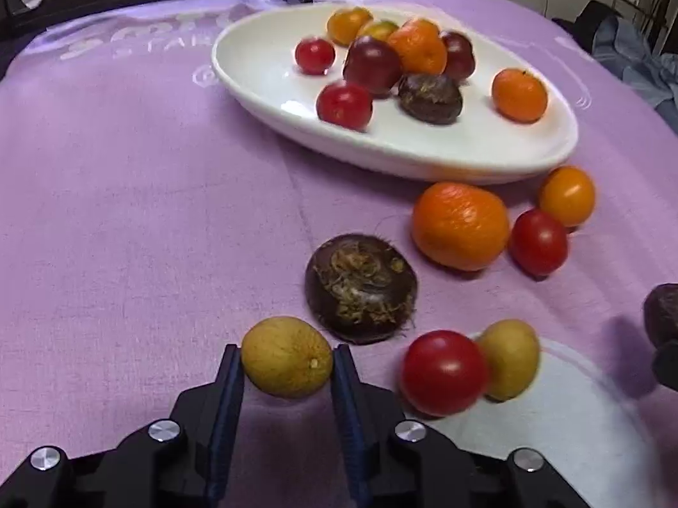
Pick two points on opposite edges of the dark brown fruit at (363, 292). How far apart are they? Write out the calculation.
True size ≈ 4.2 cm
Edge pixels: (323, 244), (396, 331)
Size in pixels = sqrt((396 - 323)^2 + (331 - 244)^2) = 114 px
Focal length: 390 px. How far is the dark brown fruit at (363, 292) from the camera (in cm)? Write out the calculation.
Depth = focal length * true size / size in pixels = 390 * 4.2 / 114 = 14.4 cm
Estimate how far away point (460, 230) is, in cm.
14.2
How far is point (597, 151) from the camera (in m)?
0.23
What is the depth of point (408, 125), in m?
0.22
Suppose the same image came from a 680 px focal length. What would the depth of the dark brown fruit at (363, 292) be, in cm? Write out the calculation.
Depth = focal length * true size / size in pixels = 680 * 4.2 / 114 = 25.1 cm
